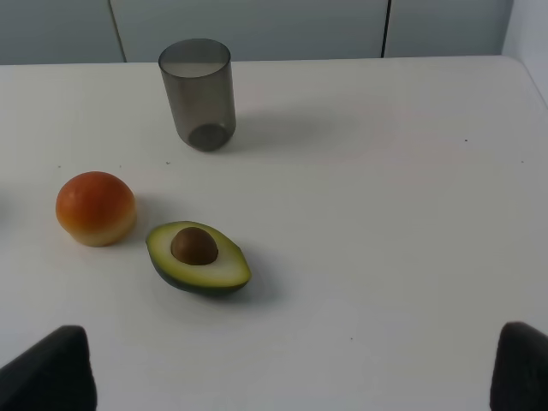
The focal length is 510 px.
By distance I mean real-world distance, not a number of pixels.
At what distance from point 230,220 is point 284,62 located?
27.9 centimetres

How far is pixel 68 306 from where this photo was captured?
1.419ft

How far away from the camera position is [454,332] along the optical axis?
1.317 ft

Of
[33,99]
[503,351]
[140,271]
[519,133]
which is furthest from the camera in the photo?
[33,99]

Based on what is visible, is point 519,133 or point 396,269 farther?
point 519,133

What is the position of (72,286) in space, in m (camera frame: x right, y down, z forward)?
(-0.172, 0.066, 0.447)

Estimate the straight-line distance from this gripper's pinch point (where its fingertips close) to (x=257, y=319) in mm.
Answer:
303

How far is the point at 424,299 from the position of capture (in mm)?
422

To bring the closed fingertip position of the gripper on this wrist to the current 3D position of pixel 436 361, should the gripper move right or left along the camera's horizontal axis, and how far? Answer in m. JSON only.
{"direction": "right", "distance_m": 0.117}

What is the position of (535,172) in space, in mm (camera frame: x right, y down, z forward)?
(260, -36, 515)

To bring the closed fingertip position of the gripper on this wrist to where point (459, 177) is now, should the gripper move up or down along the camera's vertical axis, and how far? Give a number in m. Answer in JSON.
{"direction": "up", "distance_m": 0.062}

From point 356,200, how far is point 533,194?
0.167m

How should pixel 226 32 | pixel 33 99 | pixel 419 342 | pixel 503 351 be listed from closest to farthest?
pixel 503 351, pixel 419 342, pixel 33 99, pixel 226 32

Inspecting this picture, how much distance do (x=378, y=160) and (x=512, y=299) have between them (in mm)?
190

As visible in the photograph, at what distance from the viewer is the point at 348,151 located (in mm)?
550

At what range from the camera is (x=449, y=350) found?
39.1 centimetres

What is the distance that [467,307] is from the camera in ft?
1.363

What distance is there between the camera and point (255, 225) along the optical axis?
48.4cm

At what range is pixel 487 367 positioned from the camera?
38.1 centimetres

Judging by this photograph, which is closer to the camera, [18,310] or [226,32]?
[18,310]

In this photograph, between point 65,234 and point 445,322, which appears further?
point 65,234

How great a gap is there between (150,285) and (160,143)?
0.191m

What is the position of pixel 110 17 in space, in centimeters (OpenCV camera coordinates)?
(-25.5, -30.0, 81.8)

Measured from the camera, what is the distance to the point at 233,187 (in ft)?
1.707

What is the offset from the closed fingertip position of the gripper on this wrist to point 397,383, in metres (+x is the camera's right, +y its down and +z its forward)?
(0.086, 0.095, 0.256)

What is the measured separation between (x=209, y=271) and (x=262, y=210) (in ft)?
0.353

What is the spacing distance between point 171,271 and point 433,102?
0.372m
